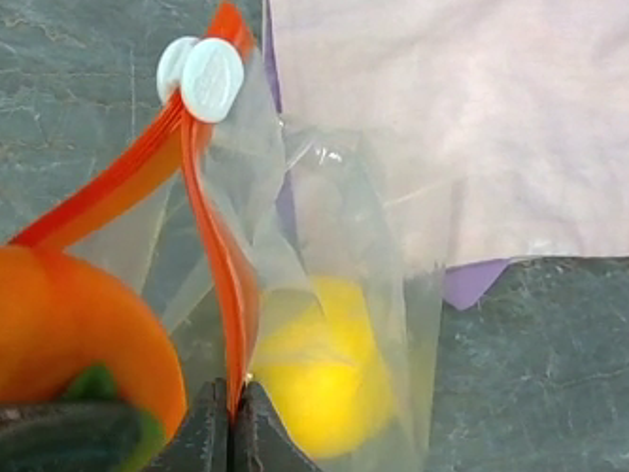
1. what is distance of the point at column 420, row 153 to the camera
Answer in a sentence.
The depth is 0.395 meters.
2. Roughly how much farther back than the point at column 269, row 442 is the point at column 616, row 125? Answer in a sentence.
I'd say 0.302 meters.
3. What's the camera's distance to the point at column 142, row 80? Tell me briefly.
Somewhere near 0.387 meters.
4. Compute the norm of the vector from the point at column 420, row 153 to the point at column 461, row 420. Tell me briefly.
0.139 meters or so.
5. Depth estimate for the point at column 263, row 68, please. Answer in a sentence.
It's roughly 0.396 meters from the lens.
